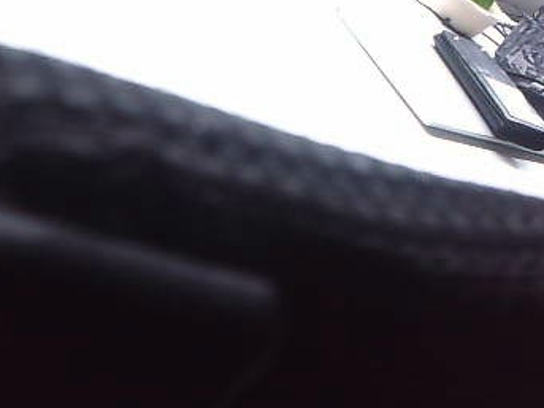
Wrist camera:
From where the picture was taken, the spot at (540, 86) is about 0.96 metres away.
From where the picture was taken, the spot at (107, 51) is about 0.52 metres away.
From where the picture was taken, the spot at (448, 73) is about 0.95 metres away.
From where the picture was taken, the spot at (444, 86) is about 0.90 metres away.
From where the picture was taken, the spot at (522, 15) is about 1.71 metres away.
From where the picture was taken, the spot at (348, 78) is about 0.76 metres away.
